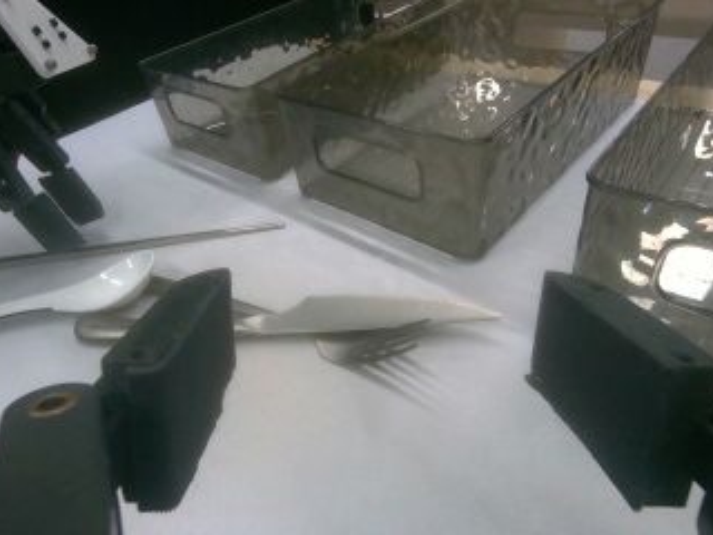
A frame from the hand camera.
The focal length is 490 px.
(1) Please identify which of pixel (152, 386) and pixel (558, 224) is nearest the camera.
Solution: Pixel (152, 386)
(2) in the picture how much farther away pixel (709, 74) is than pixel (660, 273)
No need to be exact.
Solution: 0.14 m
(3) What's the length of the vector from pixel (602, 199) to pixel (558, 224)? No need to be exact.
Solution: 0.11 m
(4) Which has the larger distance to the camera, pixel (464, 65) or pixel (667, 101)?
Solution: Pixel (464, 65)
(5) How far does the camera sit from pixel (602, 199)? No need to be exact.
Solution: 0.19 m
